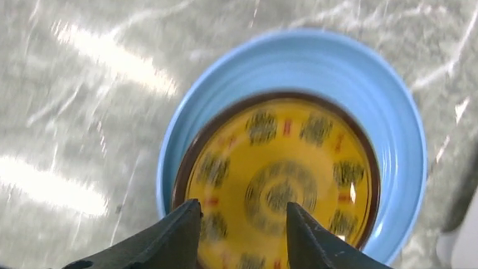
To line the yellow plate located at 278,149 up with the gripper, the robot's other arm would have to move it in this image to the left.
The answer for where the yellow plate located at 278,149 is vertically in the image relative to the light blue plate located at 326,64 is down.
Keeping the gripper fixed, to line up with it the light blue plate located at 326,64 would have to be pushed in this view to the left.
